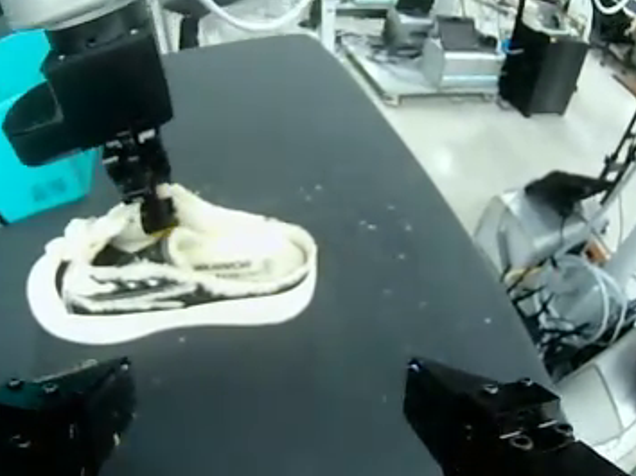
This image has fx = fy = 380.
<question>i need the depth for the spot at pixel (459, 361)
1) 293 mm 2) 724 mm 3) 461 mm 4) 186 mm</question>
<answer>1</answer>
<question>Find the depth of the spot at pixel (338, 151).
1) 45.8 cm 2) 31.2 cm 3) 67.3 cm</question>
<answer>1</answer>
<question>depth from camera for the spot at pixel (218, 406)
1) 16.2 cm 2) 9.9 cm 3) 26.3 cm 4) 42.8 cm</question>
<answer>3</answer>
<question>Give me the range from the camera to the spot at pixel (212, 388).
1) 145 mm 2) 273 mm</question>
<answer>2</answer>
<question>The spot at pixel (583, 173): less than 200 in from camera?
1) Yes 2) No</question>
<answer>1</answer>
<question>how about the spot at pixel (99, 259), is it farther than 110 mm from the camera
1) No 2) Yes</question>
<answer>2</answer>
